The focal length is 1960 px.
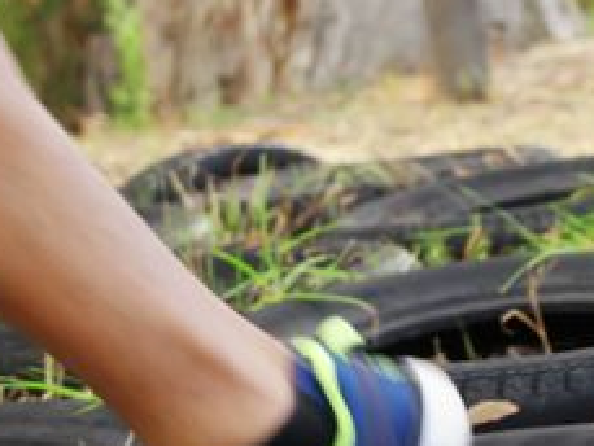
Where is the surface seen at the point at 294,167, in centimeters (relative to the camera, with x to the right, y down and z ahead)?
(-1, -14, 503)

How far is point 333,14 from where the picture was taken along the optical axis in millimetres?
8744

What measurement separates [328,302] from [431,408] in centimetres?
145

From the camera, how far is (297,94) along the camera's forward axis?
28.3 ft

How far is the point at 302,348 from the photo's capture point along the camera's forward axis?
1.64m

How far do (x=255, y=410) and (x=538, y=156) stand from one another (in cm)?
361

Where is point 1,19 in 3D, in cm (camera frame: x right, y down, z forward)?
(-243, -167, 1611)

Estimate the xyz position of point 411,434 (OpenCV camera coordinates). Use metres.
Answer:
(0.10, 0.18, 1.64)

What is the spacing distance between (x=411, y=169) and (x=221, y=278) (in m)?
1.28

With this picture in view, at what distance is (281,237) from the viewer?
168 inches

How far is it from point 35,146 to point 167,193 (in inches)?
130

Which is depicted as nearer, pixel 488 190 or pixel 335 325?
pixel 335 325

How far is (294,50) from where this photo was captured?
883 cm

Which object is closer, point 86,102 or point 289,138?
point 289,138

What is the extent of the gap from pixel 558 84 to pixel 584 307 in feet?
14.7

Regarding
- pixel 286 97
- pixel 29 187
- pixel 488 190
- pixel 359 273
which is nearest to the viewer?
pixel 29 187

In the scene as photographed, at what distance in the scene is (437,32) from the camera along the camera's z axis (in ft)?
23.5

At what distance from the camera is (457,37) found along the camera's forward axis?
23.4 ft

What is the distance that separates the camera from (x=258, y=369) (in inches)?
60.4

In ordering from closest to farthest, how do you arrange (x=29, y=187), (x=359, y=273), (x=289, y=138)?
(x=29, y=187), (x=359, y=273), (x=289, y=138)

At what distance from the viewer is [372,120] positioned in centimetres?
698

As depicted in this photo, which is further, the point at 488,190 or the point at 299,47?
the point at 299,47

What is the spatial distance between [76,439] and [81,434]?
0.02 m
